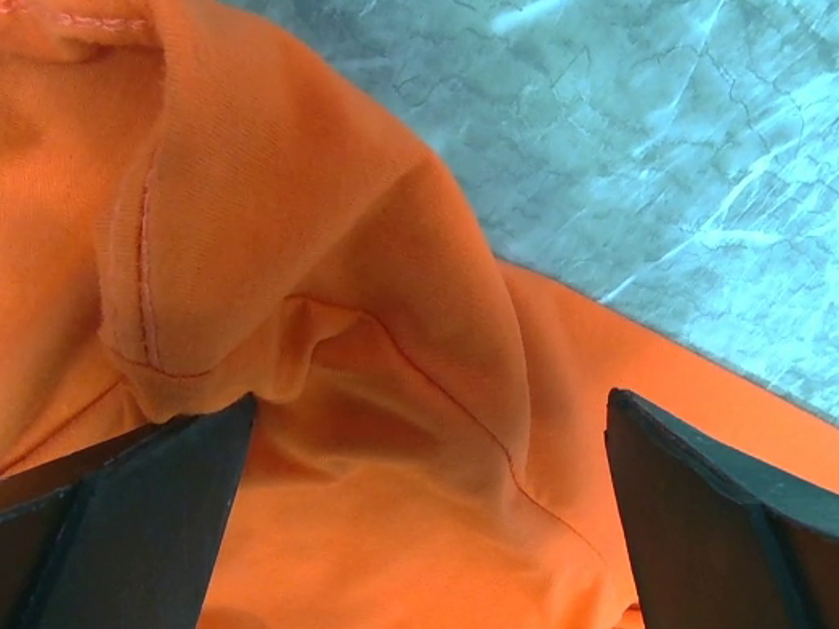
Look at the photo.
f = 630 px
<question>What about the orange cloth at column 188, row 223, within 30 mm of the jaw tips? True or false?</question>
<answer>false</answer>
